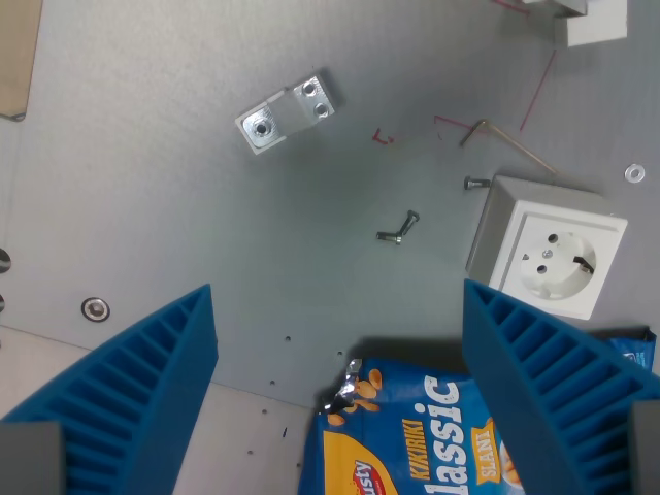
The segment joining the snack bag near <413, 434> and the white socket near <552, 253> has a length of six inches.
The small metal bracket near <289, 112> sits thirteen inches from the camera.
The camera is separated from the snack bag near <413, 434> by sixteen inches.
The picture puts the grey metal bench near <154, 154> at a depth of fourteen inches.
